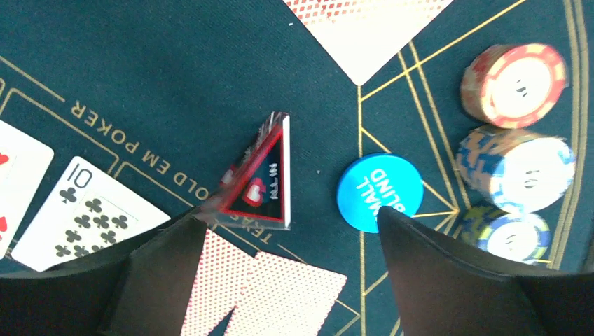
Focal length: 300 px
lateral delta fingertips to the blue small-blind disc located at (379, 192)
Options: right by 4.9 cm | left by 4.9 cm
right by 4.9 cm
Report the distance the blue small-blind disc located at (379, 192) lies ahead of the fingertips along the gripper's heading.
2.1 cm
